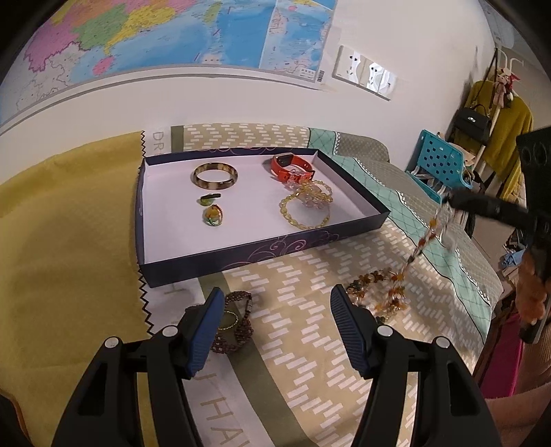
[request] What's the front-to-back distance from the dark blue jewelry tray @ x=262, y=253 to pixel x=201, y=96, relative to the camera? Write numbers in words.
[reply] ten centimetres
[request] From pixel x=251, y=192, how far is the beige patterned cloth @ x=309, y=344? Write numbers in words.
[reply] nineteen centimetres
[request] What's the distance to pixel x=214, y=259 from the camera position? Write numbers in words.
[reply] sixteen centimetres
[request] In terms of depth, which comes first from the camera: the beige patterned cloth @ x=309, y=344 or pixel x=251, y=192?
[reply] the beige patterned cloth @ x=309, y=344
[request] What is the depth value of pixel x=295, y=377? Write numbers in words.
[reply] thirteen centimetres
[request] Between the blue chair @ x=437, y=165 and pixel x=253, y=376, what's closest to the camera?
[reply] pixel x=253, y=376
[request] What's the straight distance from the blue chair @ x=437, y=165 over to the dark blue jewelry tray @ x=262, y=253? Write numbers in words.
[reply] eighty-nine centimetres
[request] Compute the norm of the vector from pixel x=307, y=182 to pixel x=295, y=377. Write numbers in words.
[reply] twenty-four centimetres
